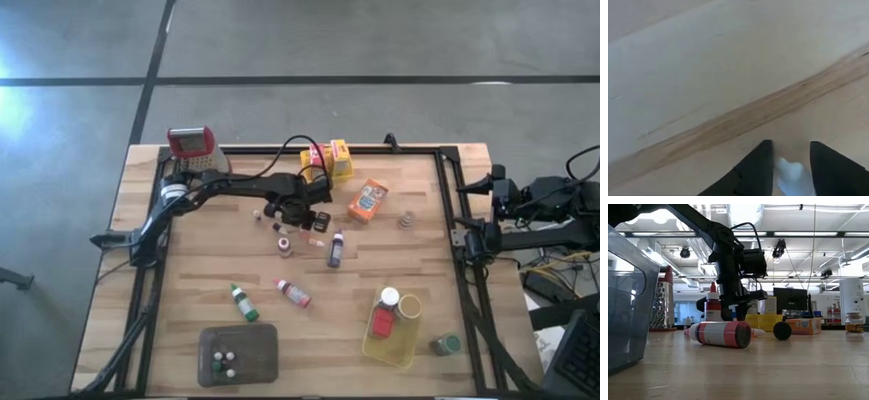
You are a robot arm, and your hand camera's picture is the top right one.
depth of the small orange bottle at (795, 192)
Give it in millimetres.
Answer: Approximately 99 mm.
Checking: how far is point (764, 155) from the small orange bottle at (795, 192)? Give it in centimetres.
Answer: Approximately 2.9 cm.
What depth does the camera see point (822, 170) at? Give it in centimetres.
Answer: Approximately 8.1 cm.
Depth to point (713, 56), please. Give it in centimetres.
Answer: Approximately 9.0 cm.
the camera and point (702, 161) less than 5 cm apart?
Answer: No.
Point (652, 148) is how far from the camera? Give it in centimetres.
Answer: Approximately 9.8 cm.
